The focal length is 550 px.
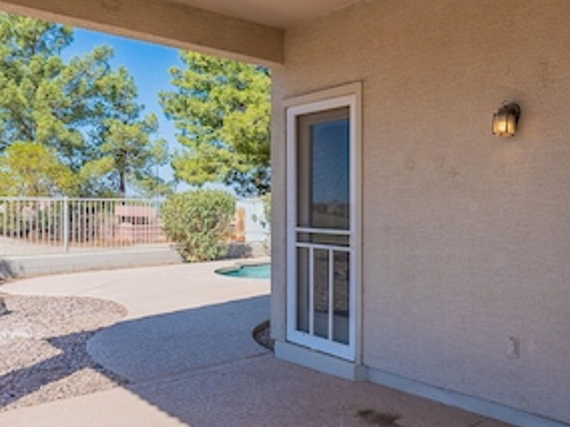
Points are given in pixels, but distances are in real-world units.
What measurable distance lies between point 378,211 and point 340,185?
0.64m

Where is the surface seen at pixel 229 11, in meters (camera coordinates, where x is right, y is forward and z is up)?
(-0.46, 5.12, 1.85)

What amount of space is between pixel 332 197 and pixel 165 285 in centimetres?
643

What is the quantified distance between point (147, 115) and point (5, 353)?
18529mm

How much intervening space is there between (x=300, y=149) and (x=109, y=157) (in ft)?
58.1

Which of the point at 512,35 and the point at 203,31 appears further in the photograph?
the point at 203,31

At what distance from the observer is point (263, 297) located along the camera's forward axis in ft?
30.8

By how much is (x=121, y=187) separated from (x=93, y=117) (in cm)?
309

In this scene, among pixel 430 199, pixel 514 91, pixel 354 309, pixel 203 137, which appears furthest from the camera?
pixel 203 137

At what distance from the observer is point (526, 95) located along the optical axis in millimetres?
3361

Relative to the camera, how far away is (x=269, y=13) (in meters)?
5.12

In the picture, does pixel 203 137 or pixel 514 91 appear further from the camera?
pixel 203 137

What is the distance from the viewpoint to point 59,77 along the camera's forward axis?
70.2ft

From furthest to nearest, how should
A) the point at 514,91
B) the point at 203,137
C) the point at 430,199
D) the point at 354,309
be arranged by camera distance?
the point at 203,137 → the point at 354,309 → the point at 430,199 → the point at 514,91

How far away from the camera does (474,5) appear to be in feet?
12.1

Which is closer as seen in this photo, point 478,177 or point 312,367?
point 478,177

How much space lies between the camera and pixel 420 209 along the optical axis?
417 cm

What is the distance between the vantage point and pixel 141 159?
2366 cm

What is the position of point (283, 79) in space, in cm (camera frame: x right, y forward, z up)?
(3, 563, 137)

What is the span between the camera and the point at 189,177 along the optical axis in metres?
18.1

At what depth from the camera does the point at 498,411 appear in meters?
3.61

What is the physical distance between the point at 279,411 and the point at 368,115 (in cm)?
248

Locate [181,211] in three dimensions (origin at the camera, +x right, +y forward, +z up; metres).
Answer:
(-2.48, 14.56, 0.06)
